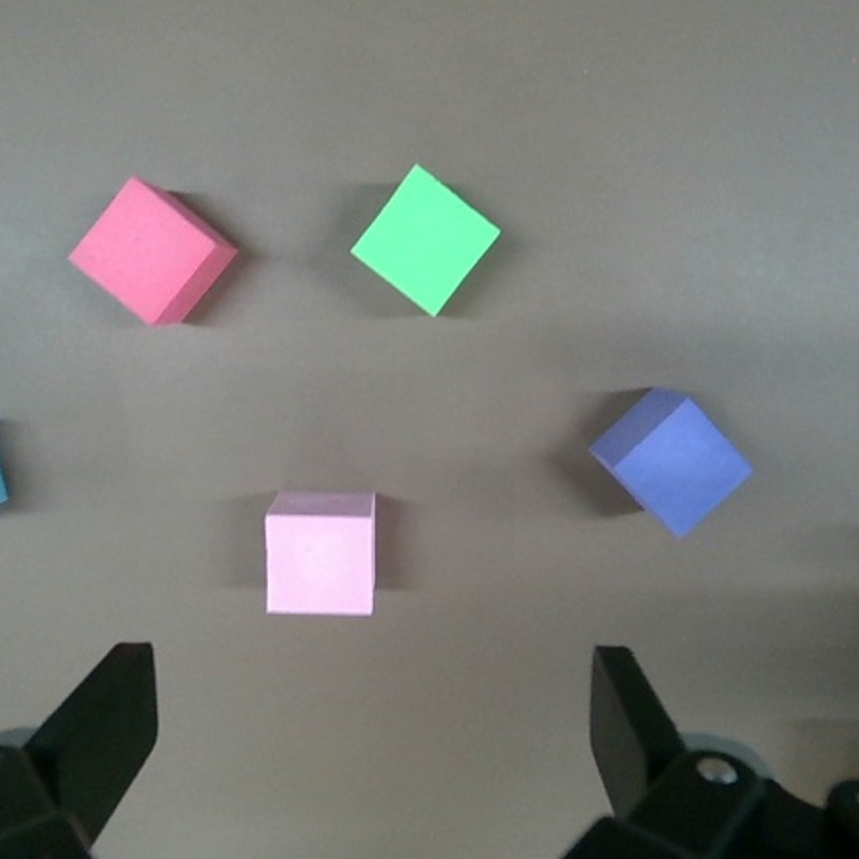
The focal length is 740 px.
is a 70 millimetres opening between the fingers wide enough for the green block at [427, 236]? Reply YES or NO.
YES

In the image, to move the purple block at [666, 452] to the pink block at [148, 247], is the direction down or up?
up

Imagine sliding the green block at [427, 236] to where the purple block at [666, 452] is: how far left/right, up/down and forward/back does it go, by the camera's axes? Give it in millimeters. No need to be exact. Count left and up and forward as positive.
-140, -121, +23

